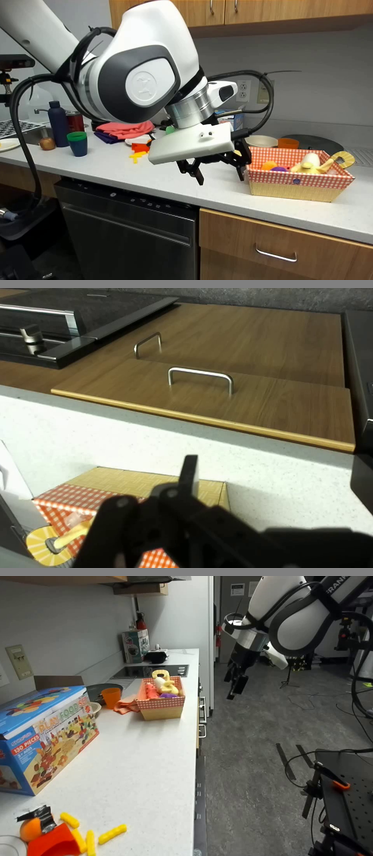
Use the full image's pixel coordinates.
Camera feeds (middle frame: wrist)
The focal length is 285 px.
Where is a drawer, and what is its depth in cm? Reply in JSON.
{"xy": [280, 408], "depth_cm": 41.1}
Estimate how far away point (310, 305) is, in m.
1.02
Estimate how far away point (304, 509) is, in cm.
36.0
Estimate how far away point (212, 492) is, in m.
0.36
